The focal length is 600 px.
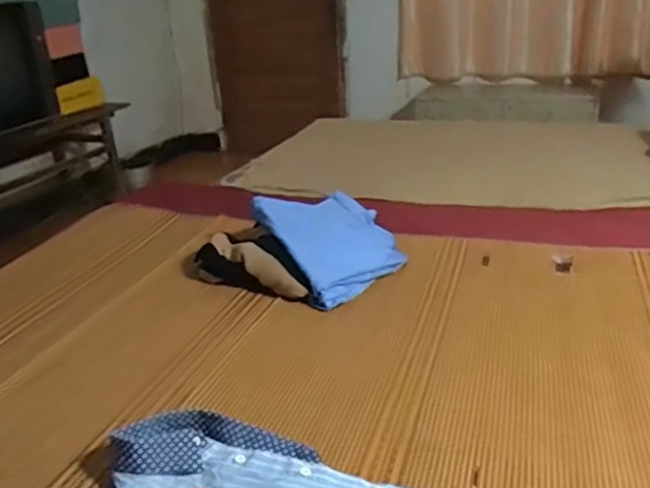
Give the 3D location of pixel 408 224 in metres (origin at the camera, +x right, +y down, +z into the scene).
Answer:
(0.185, -0.043, 1.312)

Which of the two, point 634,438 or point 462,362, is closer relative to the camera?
point 634,438

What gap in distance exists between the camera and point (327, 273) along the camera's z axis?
1.044m

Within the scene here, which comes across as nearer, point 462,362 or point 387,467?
point 387,467

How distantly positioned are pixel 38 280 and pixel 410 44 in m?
1.992

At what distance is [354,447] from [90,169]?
241.4cm

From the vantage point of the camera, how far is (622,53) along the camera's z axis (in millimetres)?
2479

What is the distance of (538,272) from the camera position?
1.095 metres

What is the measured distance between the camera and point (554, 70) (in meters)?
2.547

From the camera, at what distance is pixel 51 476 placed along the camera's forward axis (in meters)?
0.674

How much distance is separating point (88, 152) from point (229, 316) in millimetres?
2018

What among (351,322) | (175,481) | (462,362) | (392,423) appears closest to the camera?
(175,481)

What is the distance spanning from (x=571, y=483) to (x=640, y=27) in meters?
2.331

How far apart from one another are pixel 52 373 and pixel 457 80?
7.458 feet

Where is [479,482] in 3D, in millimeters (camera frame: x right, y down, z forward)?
(171, 264, 658)

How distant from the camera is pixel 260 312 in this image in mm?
1021

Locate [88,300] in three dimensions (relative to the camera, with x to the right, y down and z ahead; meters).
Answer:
(-0.414, 0.099, 1.046)

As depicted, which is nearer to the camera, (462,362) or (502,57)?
(462,362)

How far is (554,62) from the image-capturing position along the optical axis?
2.517 meters

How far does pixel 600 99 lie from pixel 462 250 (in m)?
1.799

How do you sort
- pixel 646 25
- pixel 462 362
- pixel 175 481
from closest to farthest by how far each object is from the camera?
1. pixel 175 481
2. pixel 462 362
3. pixel 646 25

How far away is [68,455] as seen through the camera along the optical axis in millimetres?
694

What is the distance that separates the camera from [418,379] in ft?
2.683
